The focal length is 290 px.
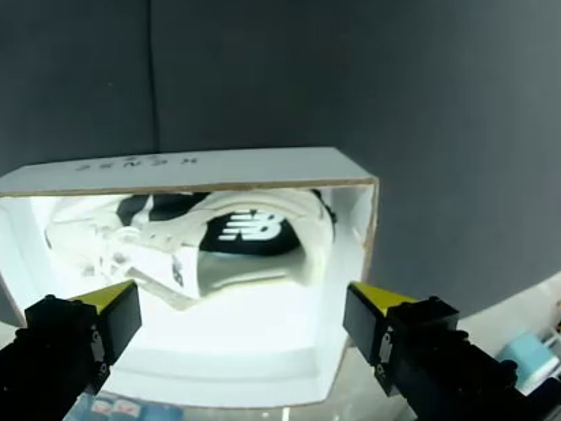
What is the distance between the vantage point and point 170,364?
0.354 m

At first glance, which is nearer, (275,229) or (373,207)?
(373,207)

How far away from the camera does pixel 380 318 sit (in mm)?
87

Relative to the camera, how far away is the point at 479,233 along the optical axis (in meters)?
0.350

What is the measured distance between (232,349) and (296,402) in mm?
122

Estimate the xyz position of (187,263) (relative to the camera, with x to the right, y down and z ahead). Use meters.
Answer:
(-0.061, 0.036, 0.183)

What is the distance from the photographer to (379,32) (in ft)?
0.777

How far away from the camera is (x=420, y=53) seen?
0.248 m

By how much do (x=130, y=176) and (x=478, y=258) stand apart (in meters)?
0.472

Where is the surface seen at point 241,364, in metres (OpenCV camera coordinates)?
(-0.049, 0.221, 0.368)

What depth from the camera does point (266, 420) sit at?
1893 mm

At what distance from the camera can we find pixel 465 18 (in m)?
0.233

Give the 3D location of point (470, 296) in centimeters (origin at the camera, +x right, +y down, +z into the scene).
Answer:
(33.0, 15.4, 40.3)

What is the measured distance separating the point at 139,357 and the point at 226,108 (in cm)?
37.1

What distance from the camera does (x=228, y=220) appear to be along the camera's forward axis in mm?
252

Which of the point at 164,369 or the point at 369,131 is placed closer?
the point at 369,131

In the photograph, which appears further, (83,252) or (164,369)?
(164,369)

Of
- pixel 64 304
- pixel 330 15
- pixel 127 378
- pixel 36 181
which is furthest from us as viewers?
pixel 127 378

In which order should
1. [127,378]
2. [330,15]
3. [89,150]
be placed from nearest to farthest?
[330,15], [89,150], [127,378]

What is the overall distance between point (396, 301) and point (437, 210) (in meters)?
0.279

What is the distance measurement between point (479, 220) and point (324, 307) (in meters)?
0.251

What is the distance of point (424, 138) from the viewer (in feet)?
0.935

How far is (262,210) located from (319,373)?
0.276 metres
